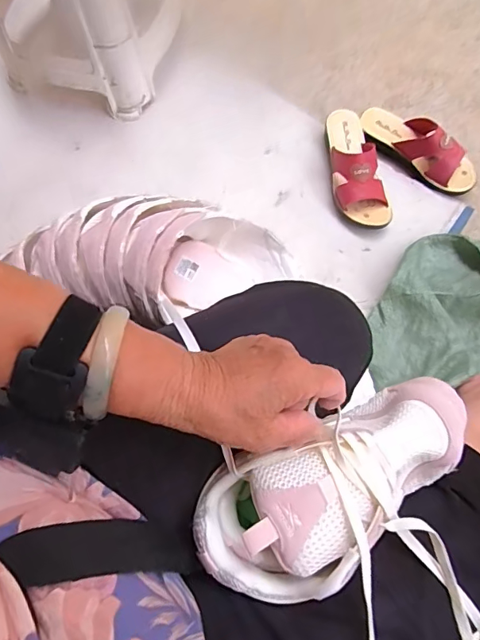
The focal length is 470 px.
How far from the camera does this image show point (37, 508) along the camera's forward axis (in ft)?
0.882

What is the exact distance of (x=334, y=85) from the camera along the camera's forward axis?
2.935ft

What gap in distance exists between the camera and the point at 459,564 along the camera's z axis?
1.141 ft

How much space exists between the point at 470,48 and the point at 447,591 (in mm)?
984

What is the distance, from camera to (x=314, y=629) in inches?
12.85

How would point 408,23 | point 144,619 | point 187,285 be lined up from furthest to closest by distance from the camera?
point 408,23, point 187,285, point 144,619

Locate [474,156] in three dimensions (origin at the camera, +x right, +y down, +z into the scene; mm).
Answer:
(428, -299, 842)

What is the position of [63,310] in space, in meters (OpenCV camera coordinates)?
(-0.095, -0.005, 0.255)

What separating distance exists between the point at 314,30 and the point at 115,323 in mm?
913

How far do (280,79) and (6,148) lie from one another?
53.7 centimetres

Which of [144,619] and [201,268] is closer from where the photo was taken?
[144,619]

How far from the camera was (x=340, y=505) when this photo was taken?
0.324 metres

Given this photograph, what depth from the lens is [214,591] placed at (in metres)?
0.340

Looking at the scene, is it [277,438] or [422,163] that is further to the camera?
[422,163]

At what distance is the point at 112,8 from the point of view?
0.710 meters

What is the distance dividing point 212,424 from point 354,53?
894mm

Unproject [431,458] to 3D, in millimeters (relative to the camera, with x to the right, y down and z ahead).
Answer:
(146, 106, 354)

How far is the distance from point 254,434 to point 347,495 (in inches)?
3.88

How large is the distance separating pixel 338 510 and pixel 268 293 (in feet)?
0.622

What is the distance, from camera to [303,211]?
2.652 feet

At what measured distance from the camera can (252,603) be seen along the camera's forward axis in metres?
0.336

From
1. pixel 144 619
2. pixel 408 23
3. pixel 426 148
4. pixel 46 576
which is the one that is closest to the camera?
pixel 46 576

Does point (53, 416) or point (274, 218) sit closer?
point (53, 416)
